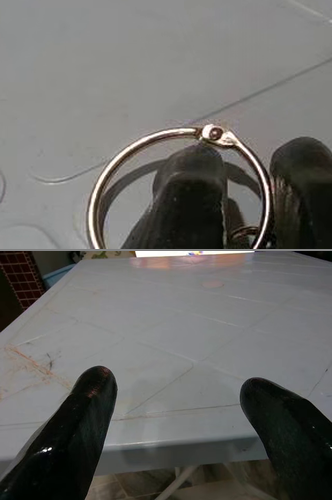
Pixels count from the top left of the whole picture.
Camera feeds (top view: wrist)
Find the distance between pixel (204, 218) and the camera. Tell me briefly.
About 71mm.
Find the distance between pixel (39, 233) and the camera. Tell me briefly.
About 111mm.
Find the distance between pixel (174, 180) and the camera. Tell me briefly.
About 84mm.
